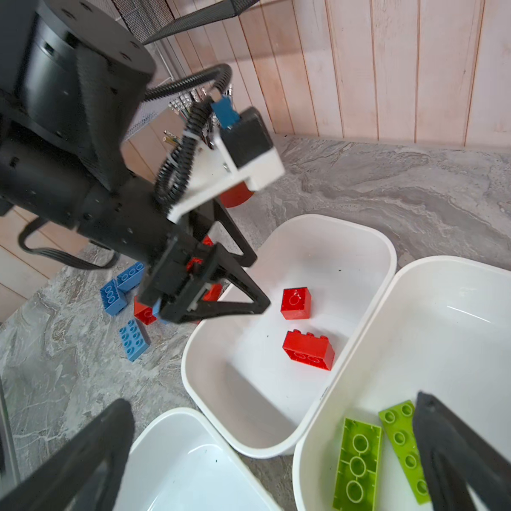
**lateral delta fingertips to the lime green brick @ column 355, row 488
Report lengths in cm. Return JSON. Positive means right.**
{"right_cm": 7.1}

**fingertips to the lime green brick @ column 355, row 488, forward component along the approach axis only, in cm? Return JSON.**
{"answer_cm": 6.1}

